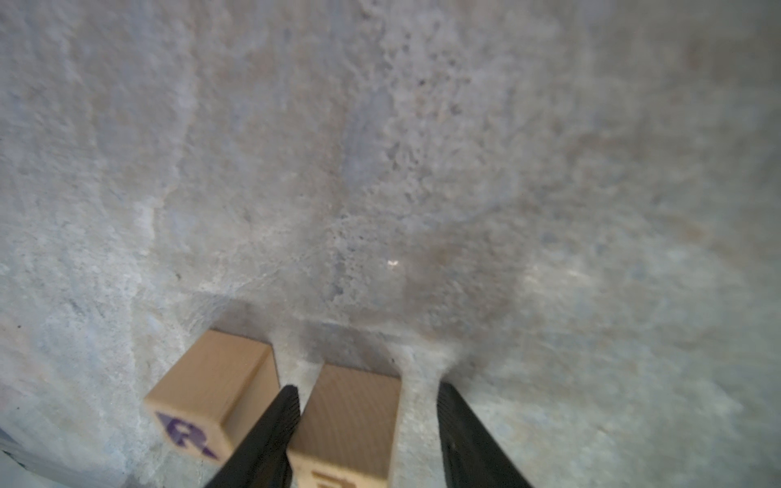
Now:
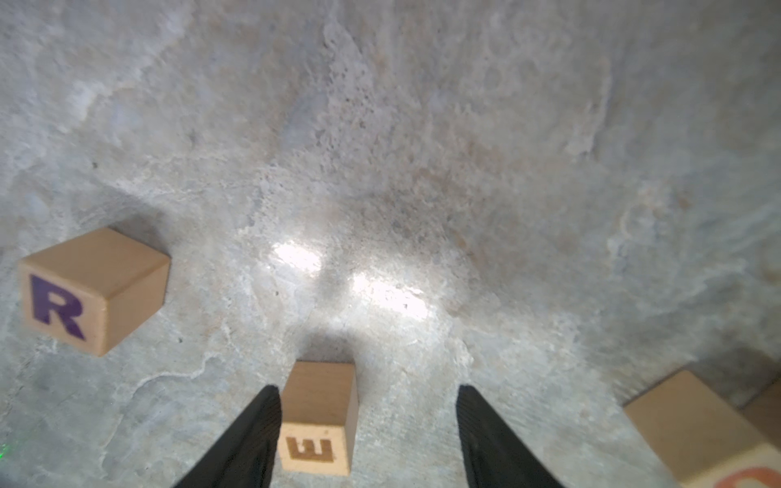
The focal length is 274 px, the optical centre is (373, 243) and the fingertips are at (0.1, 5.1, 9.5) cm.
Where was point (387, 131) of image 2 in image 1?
[502, 101]
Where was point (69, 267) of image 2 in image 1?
[185, 393]
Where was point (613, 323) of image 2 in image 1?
out of view
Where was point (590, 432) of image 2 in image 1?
out of view
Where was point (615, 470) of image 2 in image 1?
out of view
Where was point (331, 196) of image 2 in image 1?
[432, 230]
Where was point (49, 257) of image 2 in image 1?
[167, 387]
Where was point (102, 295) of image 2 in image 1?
[216, 420]
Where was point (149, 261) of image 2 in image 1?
[252, 358]
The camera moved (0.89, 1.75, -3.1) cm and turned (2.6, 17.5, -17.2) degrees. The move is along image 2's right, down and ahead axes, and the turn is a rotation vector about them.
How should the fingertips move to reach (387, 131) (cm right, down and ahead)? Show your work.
In image 1: (502, 101)
Lens distortion: small
With the camera's turn undone = (502, 101) rotated by (-2.6, -17.5, 17.2) degrees = (439, 157)
Parallax in x = 439 - 387 = 52 px
Pixels from centre = 439 - 373 = 66 px
Depth = (focal length × move right - pixels from centre × move ahead) / parallax = (274 × 0.89 - 66 × (-3.1)) / 52 = (243.86 - (-204.6)) / 52 = 448.46 / 52 = 8.6 cm
Right of the camera ≈ 0.4 cm
Down from the camera ≈ -3.3 cm
Offset = (right, down, depth) - fingertips = (0.4, -3.3, 8.6) - (0.1, 5.1, 9.5) = (0.3, -8.4, -0.9) cm
Is that point where the fingertips would close? no
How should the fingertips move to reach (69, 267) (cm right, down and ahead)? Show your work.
In image 1: (185, 393)
Lens distortion: small
With the camera's turn undone = (185, 393) rotated by (-2.6, -17.5, 17.2) degrees = (-47, 366)
Parallax in x = -47 - 69 = -116 px
Pixels from centre = -47 - 373 = -420 px
Depth = (focal length × move right - pixels from centre × move ahead) / parallax = (274 × 0.89 - (-420) × (-3.1)) / (-116) = (243.86 - 1302) / (-116) = -1058.14 / (-116) = 9.1 cm
Right of the camera = (x - centre x) × depth / focal length = (69 - 373) × 9.1 / 274 = -10.1 cm
Down from the camera = (y - centre y) × depth / focal length = (267 - 243) × 9.1 / 274 = 0.8 cm
Offset = (right, down, depth) - fingertips = (-10.1, 0.8, 9.1) - (0.1, 5.1, 9.5) = (-10.2, -4.3, -0.4) cm
Is that point where the fingertips would close? no
